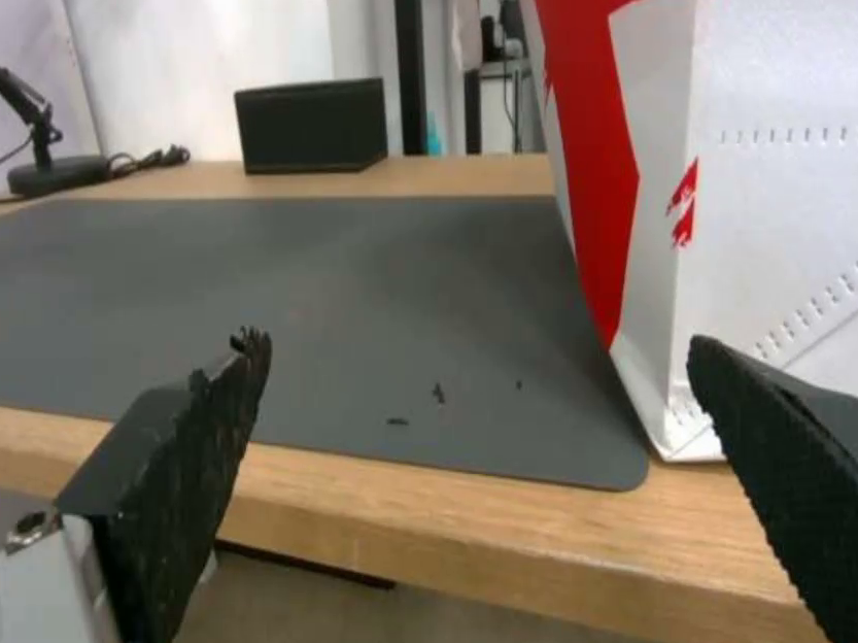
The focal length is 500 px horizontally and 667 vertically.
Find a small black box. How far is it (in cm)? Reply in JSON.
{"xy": [319, 127], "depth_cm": 75.1}
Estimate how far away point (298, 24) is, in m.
0.842
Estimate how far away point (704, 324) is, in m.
0.221
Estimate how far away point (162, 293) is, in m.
0.435
